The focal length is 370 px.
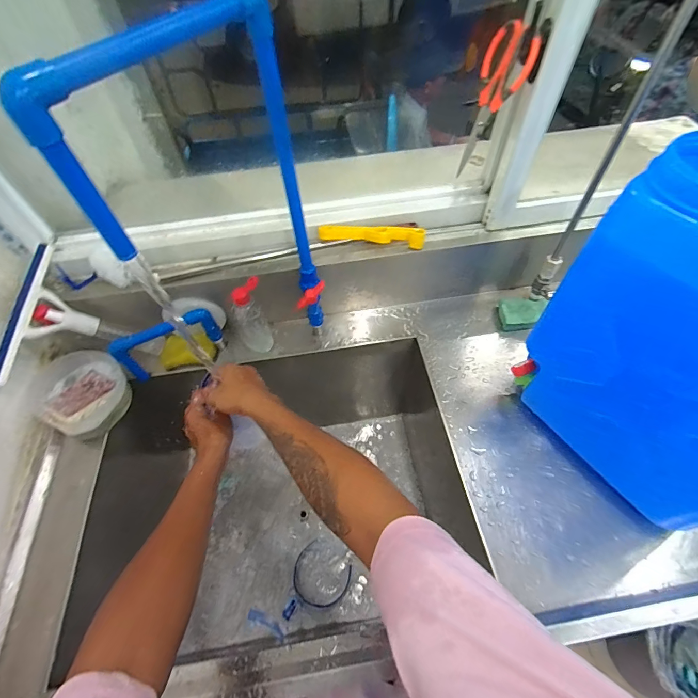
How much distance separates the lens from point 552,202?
2.352 ft

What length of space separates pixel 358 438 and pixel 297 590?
0.38 meters

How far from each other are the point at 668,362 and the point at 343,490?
1.233 ft

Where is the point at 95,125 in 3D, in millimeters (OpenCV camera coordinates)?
(-575, -506, 838)

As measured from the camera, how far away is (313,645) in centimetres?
48.1

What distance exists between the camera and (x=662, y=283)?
15.07 inches

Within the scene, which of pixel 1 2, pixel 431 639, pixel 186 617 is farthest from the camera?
pixel 1 2

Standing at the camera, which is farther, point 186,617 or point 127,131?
point 127,131

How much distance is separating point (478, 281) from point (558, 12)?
43.7cm

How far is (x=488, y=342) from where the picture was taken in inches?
30.04

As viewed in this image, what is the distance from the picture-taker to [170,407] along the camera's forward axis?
0.83 meters

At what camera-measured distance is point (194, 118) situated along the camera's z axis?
2.40 m

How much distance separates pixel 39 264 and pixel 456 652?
803mm

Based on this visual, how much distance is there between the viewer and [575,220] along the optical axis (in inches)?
24.35

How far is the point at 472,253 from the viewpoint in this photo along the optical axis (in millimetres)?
751

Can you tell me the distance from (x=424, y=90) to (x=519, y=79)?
1603 millimetres

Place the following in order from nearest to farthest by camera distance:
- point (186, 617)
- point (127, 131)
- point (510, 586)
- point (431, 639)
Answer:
point (431, 639) < point (186, 617) < point (510, 586) < point (127, 131)

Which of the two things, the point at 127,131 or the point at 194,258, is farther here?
the point at 127,131

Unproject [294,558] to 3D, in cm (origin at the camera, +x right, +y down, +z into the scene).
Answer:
(-12.9, 49.2, 86.8)

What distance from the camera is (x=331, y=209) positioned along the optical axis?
73.9 cm

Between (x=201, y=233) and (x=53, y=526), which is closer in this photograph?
(x=53, y=526)

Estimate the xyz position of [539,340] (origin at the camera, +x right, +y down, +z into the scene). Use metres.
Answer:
(0.288, -0.013, 0.558)

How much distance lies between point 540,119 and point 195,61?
2498 mm
